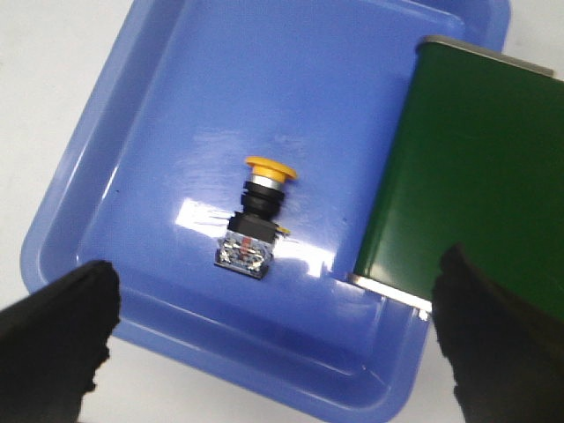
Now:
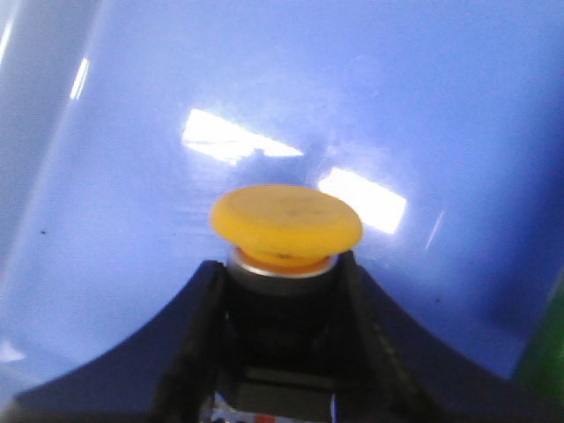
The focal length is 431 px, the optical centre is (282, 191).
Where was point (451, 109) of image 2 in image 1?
[351, 118]
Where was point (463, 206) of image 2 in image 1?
[362, 168]
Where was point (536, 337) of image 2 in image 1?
[380, 202]
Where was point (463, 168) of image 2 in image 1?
[360, 148]
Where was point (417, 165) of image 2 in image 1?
[335, 147]
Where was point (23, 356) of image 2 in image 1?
hidden
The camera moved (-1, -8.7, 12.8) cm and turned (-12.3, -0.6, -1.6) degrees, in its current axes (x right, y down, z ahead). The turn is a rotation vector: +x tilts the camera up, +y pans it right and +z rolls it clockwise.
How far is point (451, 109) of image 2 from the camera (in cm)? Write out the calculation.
In image 1: (351, 118)
Lens distortion: small
Without the rotation = (351, 118) rotated by (12.3, 0.6, 1.6) degrees = (364, 20)
Shift in y = 20 - 109 = -89 px
Pixels from centre = 20 - 191 = -171 px
Depth = (focal length * move down - pixels from centre * move ahead) / shift = (431 * (-8.7) - (-171) * 12.8) / (-89) = (-3749.7 - (-2188.8)) / (-89) = -1560.9 / (-89) = 17.5 cm
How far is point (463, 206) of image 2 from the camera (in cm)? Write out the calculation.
In image 1: (362, 168)
Lens distortion: small
Without the rotation = (362, 168) rotated by (12.3, 0.6, 1.6) degrees = (372, 75)
Shift in y = 75 - 206 = -131 px
Pixels from centre = 75 - 191 = -116 px
Depth = (focal length * move down - pixels from centre * move ahead) / shift = (431 * (-8.7) - (-116) * 12.8) / (-131) = (-3749.7 - (-1484.8)) / (-131) = -2264.9 / (-131) = 17.3 cm
